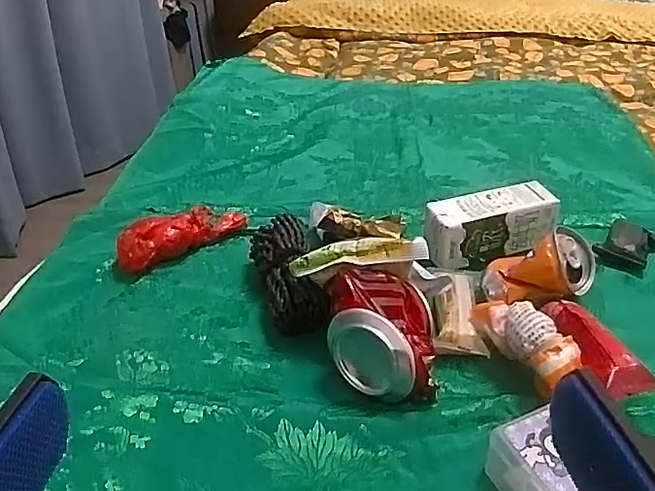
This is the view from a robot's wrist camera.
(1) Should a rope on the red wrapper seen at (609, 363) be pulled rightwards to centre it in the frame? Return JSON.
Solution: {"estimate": "no"}
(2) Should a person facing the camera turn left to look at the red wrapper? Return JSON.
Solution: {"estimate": "yes"}
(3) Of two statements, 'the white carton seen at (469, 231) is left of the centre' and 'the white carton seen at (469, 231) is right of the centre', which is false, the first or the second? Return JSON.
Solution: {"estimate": "the first"}
